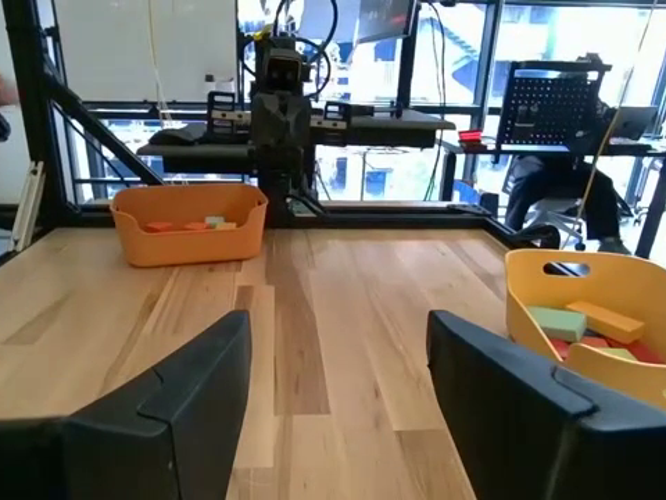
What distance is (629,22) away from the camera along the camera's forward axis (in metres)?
3.141

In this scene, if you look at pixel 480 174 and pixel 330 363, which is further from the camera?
pixel 480 174

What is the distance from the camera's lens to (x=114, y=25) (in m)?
3.038

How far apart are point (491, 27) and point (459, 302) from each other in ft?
10.429

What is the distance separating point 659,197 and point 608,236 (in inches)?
16.39

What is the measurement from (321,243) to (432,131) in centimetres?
56.5

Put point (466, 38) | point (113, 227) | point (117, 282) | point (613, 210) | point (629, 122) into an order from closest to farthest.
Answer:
point (117, 282)
point (113, 227)
point (629, 122)
point (613, 210)
point (466, 38)

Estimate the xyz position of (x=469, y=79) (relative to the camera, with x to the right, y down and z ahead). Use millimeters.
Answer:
(956, -1198, 3251)

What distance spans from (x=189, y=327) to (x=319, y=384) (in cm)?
15.7

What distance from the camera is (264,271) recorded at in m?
0.588

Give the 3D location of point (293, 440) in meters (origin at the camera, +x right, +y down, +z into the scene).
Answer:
(-0.028, 0.135, 0.318)

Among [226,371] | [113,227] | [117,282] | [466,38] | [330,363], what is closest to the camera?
[226,371]

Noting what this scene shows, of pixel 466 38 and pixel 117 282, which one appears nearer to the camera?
pixel 117 282

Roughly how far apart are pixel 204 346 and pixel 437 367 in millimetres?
50

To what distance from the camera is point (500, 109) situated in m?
2.158

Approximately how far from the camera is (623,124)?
2.452 metres

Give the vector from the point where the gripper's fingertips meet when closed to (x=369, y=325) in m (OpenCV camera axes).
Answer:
(0.035, 0.060, 0.366)

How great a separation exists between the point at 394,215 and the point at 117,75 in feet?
10.190

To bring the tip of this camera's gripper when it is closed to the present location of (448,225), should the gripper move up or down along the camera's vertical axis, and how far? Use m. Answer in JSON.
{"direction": "up", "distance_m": 0.061}

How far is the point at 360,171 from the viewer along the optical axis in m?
3.323

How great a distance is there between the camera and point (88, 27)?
302.2 centimetres

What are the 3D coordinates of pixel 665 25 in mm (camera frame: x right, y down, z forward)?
(2091, -1417, 2994)

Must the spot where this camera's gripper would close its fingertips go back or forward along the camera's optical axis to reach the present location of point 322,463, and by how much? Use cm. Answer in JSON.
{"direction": "forward", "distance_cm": 19.2}

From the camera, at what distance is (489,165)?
2.898 meters

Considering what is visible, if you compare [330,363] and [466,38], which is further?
[466,38]

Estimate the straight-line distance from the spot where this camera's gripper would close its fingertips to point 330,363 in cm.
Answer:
30.9

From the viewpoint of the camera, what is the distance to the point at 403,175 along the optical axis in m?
3.315
